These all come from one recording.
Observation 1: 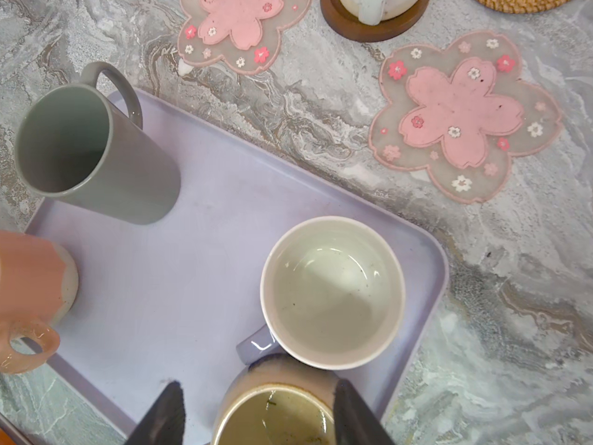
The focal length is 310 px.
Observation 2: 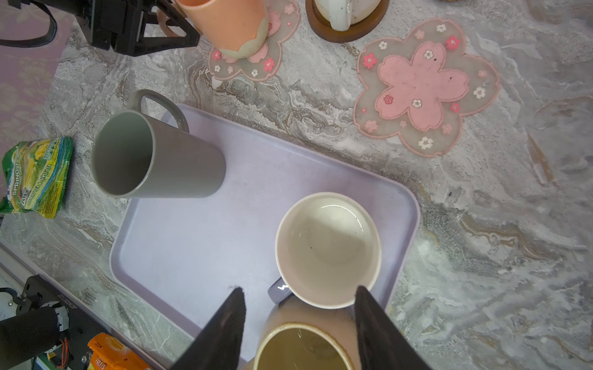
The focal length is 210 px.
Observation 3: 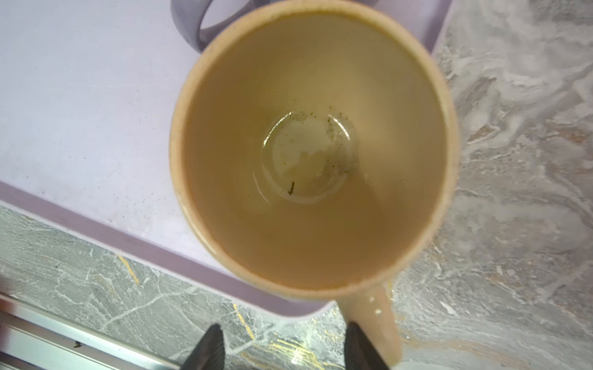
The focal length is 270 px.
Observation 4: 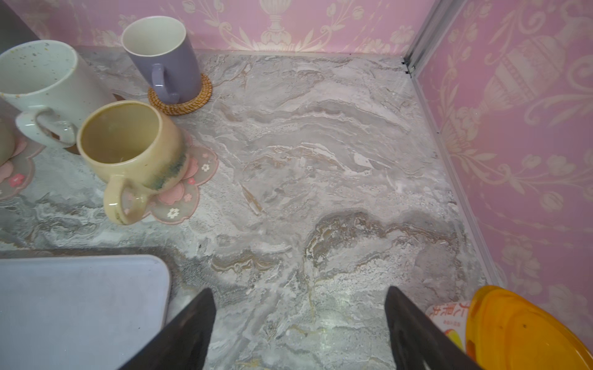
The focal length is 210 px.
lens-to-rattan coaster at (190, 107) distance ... 35.8 cm
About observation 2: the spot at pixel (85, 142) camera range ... 38.0 cm
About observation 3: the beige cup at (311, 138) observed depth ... 15.8 cm
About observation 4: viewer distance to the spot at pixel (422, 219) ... 31.3 cm
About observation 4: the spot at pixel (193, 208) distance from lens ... 29.1 cm
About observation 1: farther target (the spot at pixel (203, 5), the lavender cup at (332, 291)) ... the spot at pixel (203, 5)
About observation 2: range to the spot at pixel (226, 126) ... 30.4 cm
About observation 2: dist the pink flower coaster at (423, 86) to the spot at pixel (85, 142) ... 55.2 cm
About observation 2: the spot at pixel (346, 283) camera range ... 18.5 cm
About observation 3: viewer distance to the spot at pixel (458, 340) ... 18.2 cm
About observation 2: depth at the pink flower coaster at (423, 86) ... 24.4 cm
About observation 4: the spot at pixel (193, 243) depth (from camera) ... 27.5 cm
